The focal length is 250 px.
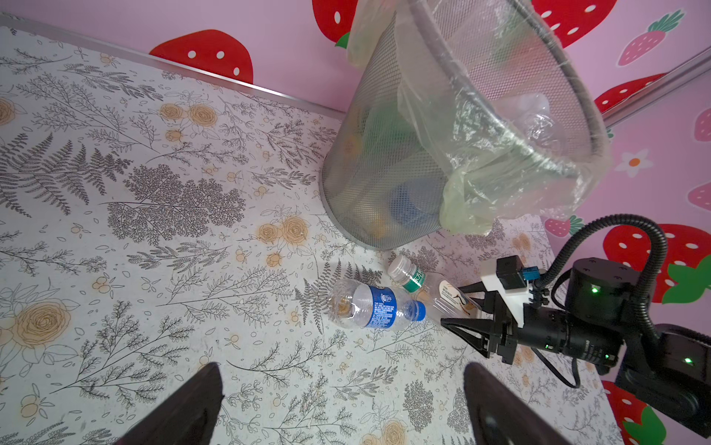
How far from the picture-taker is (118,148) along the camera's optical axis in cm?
32.6

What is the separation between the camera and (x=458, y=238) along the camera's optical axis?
1.793ft

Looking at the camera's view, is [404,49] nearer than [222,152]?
Yes

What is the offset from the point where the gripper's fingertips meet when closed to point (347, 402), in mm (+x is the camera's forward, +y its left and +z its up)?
(248, -3, -166)

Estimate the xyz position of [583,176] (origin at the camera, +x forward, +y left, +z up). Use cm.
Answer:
(19.3, -18.5, 4.2)

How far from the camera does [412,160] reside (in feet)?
0.825

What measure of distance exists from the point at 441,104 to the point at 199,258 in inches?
12.56

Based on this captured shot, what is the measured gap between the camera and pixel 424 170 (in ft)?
0.822

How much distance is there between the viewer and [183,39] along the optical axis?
15.33 inches

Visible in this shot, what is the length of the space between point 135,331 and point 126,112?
27.7 cm

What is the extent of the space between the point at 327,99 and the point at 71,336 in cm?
50.5

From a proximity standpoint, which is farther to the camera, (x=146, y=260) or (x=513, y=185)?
(x=146, y=260)

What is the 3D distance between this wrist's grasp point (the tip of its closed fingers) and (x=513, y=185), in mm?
201

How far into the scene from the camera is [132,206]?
0.311 metres

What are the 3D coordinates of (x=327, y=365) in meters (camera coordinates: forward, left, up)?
(0.347, 0.025, -0.171)

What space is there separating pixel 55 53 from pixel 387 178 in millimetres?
465

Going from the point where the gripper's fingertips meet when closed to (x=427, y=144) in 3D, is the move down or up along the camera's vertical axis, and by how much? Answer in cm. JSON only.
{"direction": "up", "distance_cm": 12.1}

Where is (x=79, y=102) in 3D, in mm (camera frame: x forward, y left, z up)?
(324, 346, 161)

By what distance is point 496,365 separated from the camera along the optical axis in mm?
476

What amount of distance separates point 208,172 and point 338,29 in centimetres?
29.7

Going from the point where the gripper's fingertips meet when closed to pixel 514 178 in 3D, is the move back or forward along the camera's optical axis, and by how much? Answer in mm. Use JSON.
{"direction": "forward", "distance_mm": 108}

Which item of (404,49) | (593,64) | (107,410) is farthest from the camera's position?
(593,64)

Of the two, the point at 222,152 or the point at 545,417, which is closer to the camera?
the point at 222,152

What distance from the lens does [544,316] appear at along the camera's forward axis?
339mm

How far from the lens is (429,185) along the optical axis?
10.34 inches

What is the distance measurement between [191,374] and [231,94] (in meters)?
0.395

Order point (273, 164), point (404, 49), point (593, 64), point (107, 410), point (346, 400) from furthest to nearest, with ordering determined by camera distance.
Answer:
1. point (593, 64)
2. point (273, 164)
3. point (346, 400)
4. point (107, 410)
5. point (404, 49)
